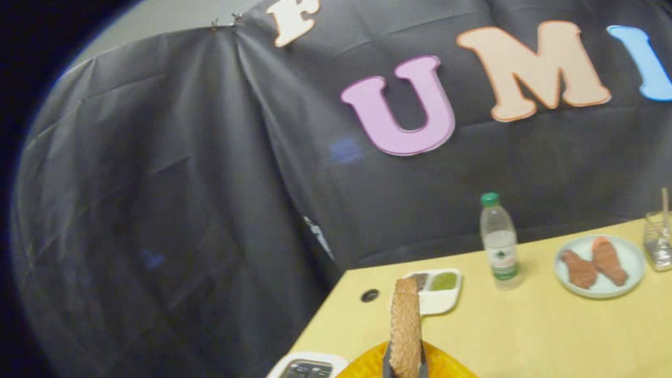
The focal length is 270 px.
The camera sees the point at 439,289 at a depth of 51.8 centimeters.
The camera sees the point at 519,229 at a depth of 66.9 centimeters.
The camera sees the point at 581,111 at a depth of 48.0 centimeters.
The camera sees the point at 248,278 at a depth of 85.0 centimeters.
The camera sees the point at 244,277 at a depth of 84.2 centimeters.
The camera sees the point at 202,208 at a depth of 81.9 centimeters.
